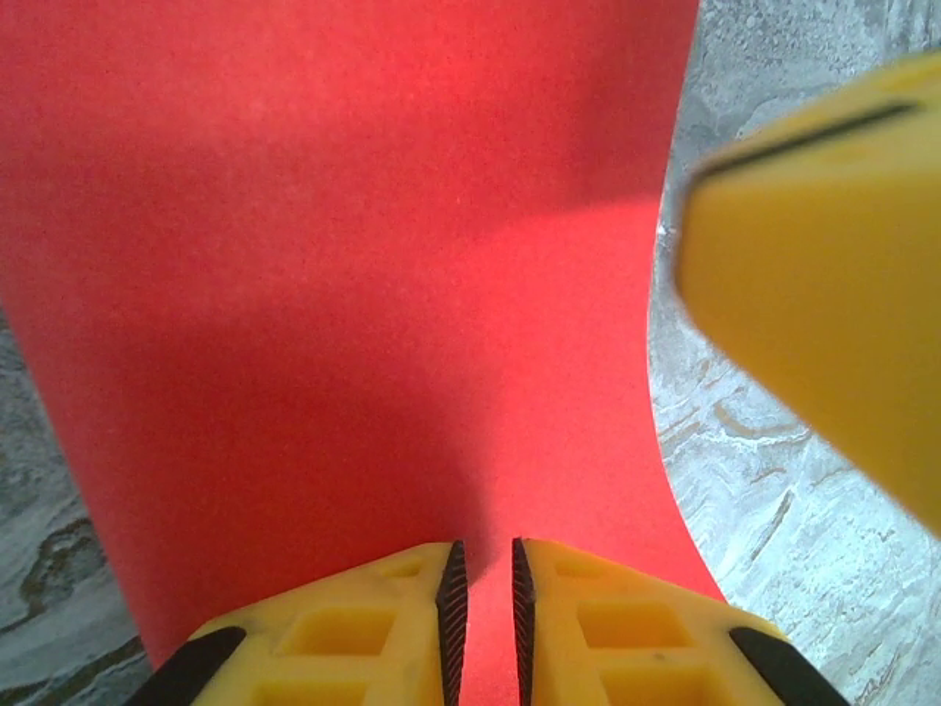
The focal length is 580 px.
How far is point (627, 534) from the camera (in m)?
0.122
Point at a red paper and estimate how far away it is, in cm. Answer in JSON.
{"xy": [338, 294], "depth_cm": 7.7}
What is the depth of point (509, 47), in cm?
8.8
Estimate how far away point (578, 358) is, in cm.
10.6
